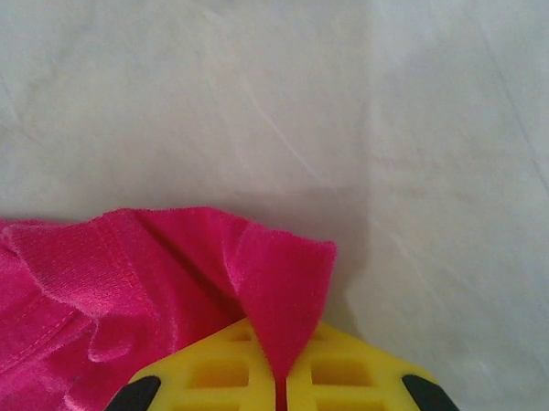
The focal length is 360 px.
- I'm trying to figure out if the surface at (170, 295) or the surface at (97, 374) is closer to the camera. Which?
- The surface at (170, 295).
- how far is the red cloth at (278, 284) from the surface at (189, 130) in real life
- Approx. 4.7 cm.
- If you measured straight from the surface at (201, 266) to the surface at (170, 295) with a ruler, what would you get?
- Approx. 1.2 cm.
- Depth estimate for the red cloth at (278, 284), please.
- Approx. 7.8 cm.
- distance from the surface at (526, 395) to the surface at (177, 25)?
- Approx. 11.8 cm.
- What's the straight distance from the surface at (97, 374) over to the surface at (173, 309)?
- Approx. 4.7 cm.
